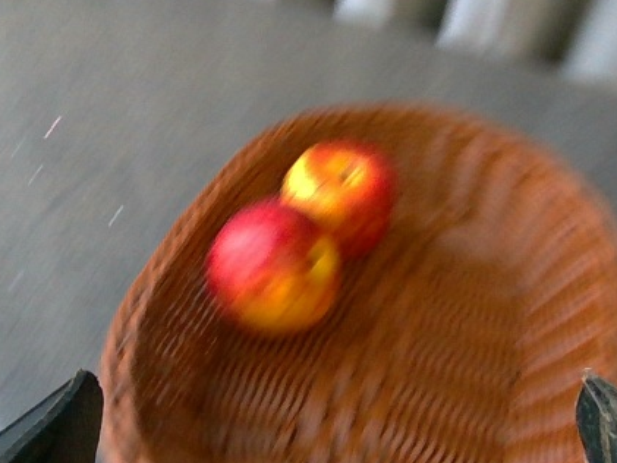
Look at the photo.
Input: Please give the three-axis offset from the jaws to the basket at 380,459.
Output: right by 4.1 cm, down by 15.7 cm, forward by 12.5 cm
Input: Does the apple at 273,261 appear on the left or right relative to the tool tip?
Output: left
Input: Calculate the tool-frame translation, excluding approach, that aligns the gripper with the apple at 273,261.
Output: left by 1.2 cm, down by 7.1 cm
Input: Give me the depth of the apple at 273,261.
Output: 28.5 cm
